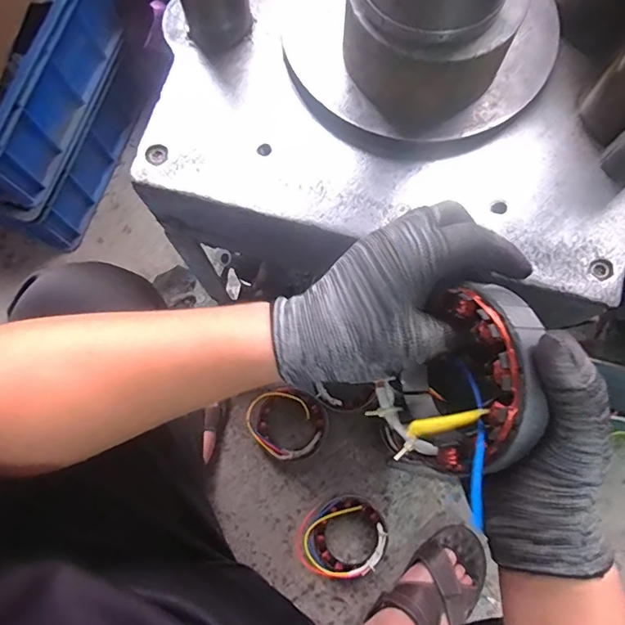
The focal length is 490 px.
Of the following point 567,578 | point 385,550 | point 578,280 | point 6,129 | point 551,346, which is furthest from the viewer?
point 385,550

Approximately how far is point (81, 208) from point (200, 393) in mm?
714

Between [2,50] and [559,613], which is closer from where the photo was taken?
[559,613]

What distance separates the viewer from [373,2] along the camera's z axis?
0.371 m

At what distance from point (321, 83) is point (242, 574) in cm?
48.8

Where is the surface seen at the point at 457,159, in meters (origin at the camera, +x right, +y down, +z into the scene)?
(0.137, -0.144, 0.458)

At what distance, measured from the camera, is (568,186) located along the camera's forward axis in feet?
1.481

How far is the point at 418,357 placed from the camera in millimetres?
287

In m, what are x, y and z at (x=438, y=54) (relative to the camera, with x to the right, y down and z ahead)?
(0.098, -0.201, 0.379)

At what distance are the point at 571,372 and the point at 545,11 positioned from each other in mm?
412

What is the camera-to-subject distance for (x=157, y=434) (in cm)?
45.2

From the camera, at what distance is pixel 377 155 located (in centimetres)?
46.1

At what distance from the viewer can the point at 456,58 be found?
1.254 ft

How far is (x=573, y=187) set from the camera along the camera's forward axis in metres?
0.451

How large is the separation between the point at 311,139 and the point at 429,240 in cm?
23.7

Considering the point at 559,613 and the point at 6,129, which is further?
the point at 6,129

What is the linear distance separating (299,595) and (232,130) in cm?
69.5

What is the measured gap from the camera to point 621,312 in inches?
22.97

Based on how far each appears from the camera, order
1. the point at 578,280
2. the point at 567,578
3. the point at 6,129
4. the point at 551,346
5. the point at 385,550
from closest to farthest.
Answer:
the point at 551,346 < the point at 567,578 < the point at 578,280 < the point at 6,129 < the point at 385,550

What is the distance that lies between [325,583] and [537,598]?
1.887 ft

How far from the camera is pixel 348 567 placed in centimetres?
74.8

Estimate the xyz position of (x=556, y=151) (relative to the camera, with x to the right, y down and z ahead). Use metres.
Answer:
(0.231, -0.152, 0.460)

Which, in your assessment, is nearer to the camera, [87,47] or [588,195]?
[588,195]
